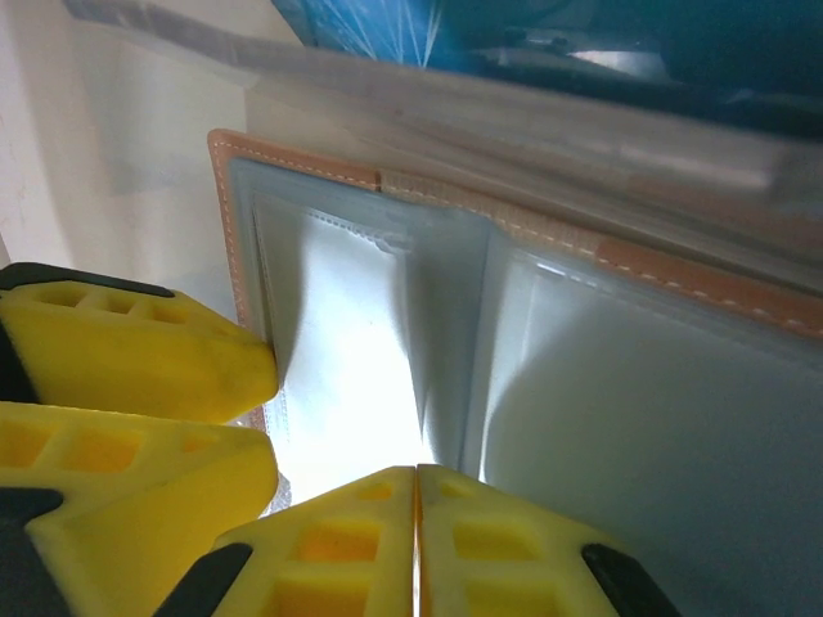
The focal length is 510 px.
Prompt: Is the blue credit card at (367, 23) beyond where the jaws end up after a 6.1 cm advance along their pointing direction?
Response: no

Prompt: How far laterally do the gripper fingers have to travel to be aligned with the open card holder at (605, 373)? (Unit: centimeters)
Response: 2.8 cm right

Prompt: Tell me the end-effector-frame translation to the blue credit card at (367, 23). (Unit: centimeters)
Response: 0.9 cm left, 7.7 cm up, 2.9 cm forward

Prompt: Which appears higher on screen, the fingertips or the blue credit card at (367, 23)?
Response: the blue credit card at (367, 23)

